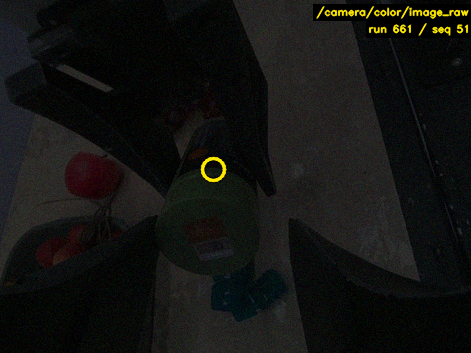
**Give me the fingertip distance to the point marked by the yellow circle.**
3.0 centimetres

